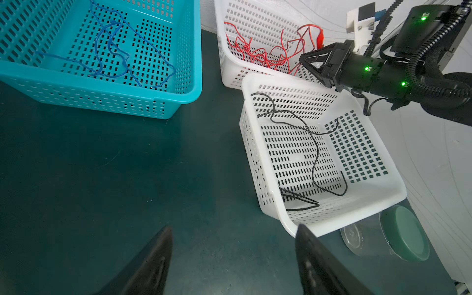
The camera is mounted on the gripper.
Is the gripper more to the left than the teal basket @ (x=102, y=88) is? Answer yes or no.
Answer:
no
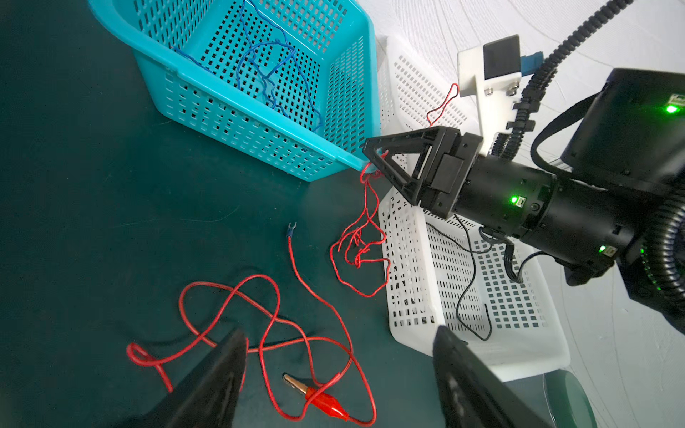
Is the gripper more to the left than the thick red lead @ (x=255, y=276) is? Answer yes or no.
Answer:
no
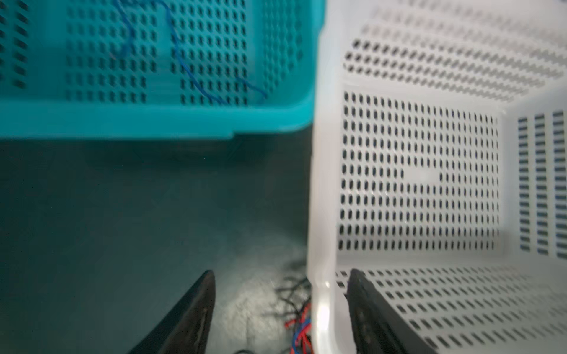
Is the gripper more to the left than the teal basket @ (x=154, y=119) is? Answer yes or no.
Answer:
no
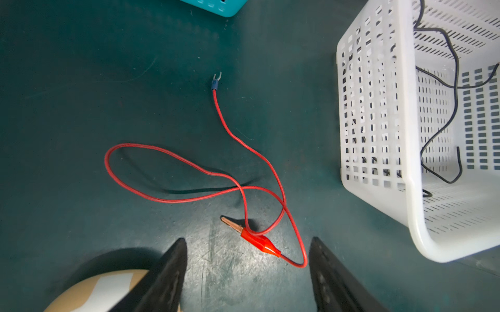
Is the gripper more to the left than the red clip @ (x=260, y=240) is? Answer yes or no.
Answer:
yes
